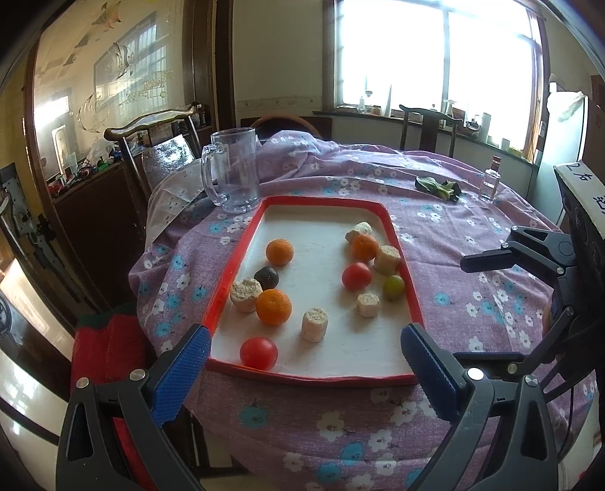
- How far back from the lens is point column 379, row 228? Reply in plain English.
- It's roughly 36.6 cm from the lens.
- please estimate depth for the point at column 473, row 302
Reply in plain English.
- The point at column 473, row 302 sits about 24.6 cm away.
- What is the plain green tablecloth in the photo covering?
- It's purple and floral, covering a table.
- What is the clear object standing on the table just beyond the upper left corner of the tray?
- It is a clear mug or pitcher with a handle.
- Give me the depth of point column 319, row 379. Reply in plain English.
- 15.8 cm from the camera.
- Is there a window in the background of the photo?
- Yes, a bright window is visible in the background.
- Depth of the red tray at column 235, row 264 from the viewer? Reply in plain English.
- Its depth is about 27.2 cm.
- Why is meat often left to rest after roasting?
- Resting helps the meat keep its juices when it is cut.
